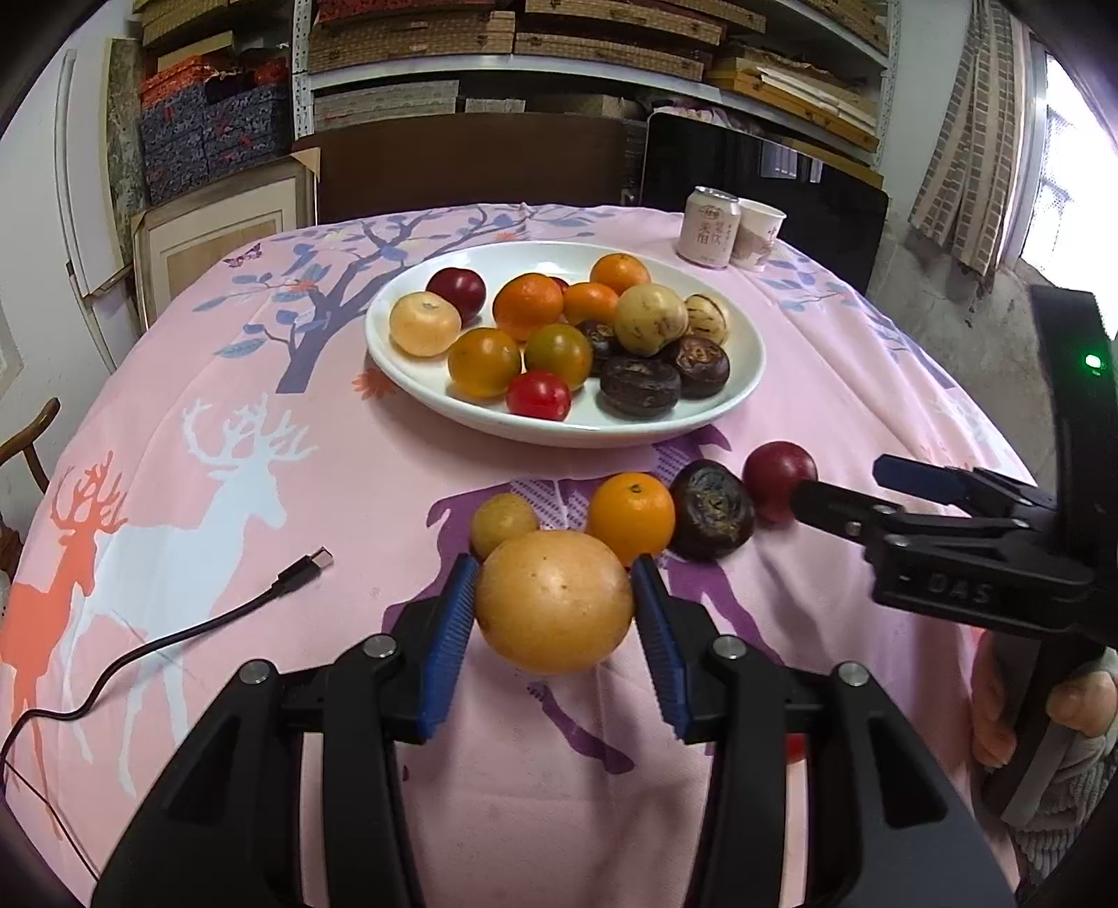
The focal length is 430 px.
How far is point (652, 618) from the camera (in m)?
0.089
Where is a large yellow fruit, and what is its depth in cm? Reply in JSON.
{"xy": [556, 612], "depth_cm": 10.0}
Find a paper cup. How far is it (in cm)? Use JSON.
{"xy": [759, 235], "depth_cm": 42.3}
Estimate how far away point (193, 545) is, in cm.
15.0
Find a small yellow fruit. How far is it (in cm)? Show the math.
Position in the image: (504, 524)
Endpoints: (470, 538), (529, 505)
Span in the image = √((529 - 470)² + (538 - 505)²) = 68 px
Real span ≈ 2.7 cm
Distance = focal length × real span / span in the image = 430 × 2.7 / 68 = 17.1 cm
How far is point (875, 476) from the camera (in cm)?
19.3
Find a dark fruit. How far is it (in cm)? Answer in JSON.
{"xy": [713, 510], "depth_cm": 17.4}
